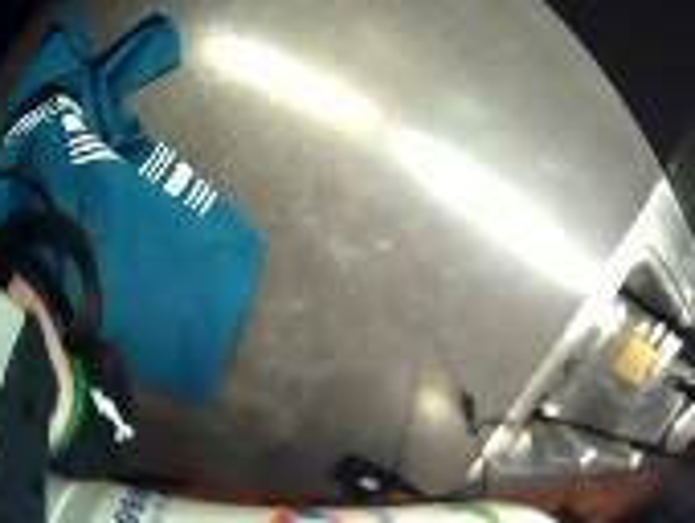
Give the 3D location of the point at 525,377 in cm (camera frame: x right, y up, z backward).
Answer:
(21.3, -13.9, -34.8)

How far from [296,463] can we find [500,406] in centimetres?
25.9

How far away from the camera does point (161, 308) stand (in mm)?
264

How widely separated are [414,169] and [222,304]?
7.57 inches

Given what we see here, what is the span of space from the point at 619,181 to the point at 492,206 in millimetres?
171

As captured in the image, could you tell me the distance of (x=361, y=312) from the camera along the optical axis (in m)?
0.30

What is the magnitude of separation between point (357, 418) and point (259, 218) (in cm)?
22.2

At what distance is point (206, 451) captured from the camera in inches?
12.40

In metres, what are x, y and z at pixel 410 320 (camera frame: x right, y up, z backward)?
(0.059, -0.055, -0.308)

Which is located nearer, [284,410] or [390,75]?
[390,75]

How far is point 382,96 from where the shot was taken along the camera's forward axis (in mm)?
255

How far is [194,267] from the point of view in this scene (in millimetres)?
262

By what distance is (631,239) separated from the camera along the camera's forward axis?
30.7cm

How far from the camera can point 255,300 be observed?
286 mm

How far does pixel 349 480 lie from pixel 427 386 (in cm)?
15.0

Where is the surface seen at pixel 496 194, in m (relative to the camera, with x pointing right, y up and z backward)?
(0.132, 0.066, -0.286)

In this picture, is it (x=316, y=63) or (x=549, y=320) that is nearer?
(x=316, y=63)

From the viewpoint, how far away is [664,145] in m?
0.25

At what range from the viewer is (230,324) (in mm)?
281

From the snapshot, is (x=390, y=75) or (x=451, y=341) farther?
(x=451, y=341)

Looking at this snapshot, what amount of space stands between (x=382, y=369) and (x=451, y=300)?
0.10m
